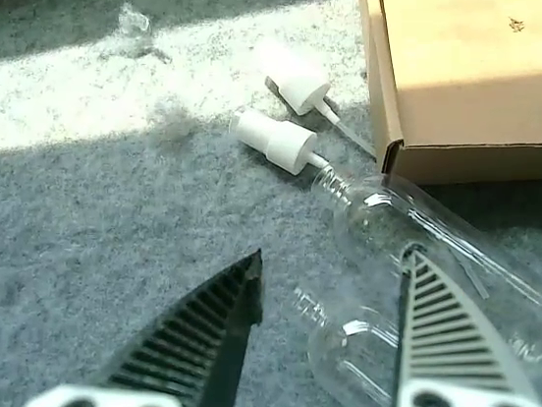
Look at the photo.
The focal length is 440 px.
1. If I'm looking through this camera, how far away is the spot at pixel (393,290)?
Close to 19.8 cm.
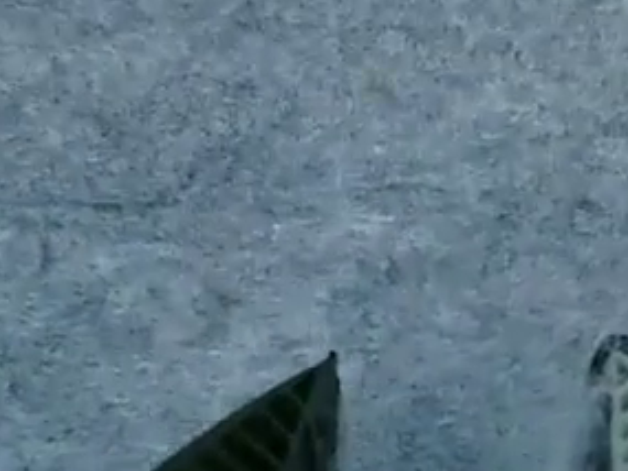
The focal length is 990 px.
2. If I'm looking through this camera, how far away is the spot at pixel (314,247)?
Close to 17.7 cm.
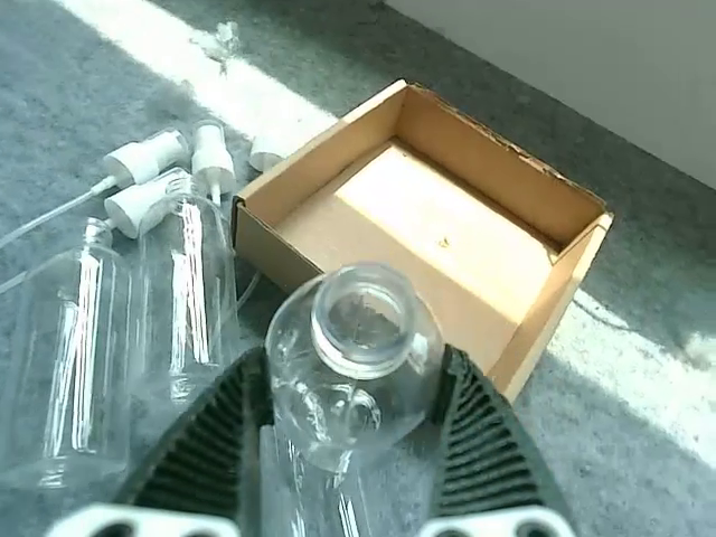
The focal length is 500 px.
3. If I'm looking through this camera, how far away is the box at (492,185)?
Close to 30.8 cm.
